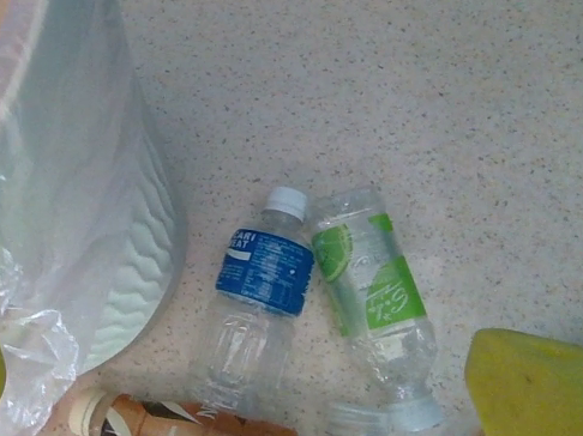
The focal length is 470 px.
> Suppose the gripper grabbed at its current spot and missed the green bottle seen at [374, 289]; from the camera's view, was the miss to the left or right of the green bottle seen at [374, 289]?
Left
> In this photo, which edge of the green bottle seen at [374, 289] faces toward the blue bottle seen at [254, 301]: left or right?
Left
